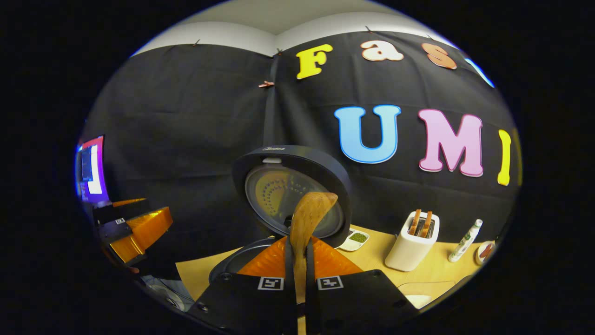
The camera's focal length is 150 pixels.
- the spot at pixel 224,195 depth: 37 in.
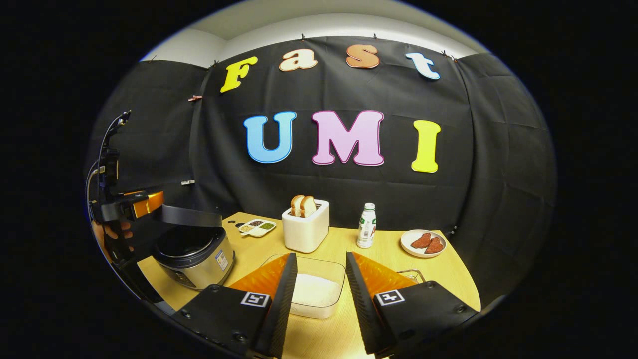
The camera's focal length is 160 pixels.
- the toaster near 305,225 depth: 20 in.
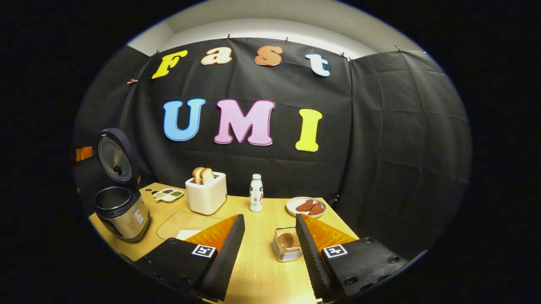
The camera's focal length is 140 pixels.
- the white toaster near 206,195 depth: 19 in.
